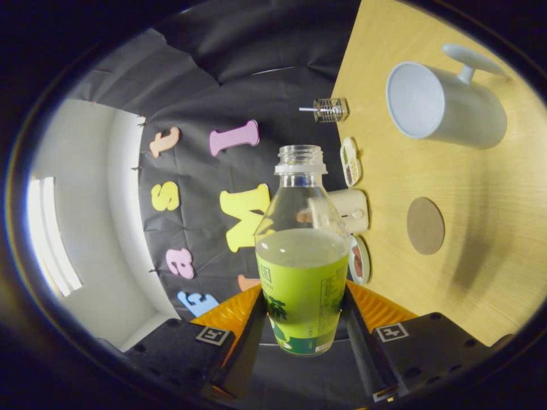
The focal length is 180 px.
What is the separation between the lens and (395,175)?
1.134 ft

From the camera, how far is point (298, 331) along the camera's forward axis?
0.097m

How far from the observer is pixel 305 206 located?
0.099 metres

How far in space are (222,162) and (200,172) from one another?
0.146 meters

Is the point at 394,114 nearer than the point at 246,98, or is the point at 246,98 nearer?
the point at 394,114

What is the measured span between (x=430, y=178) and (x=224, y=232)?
0.893 m

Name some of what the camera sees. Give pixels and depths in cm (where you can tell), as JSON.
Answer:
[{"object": "wooden table", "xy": [505, 199]}, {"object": "cream box-shaped appliance", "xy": [350, 210]}, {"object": "white cup", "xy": [442, 105]}, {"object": "round brown coaster", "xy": [425, 225], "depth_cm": 23.7}, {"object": "small wire-and-glass jar", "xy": [329, 110]}, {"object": "bright window", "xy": [52, 238]}]

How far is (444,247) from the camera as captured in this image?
0.580ft

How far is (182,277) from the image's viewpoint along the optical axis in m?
1.007

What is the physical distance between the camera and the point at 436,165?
0.182 m

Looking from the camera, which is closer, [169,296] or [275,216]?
[275,216]

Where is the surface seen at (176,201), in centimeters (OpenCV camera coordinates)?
(-57.3, -2.4, 96.5)

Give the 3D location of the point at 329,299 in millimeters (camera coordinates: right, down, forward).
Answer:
(32, 67, 94)

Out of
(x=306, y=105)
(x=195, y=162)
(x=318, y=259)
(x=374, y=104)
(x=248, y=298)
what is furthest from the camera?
(x=195, y=162)

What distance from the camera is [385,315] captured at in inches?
2.67

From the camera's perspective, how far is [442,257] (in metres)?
0.181

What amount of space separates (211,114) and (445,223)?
1.131 m

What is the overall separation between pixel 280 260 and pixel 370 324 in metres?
0.064
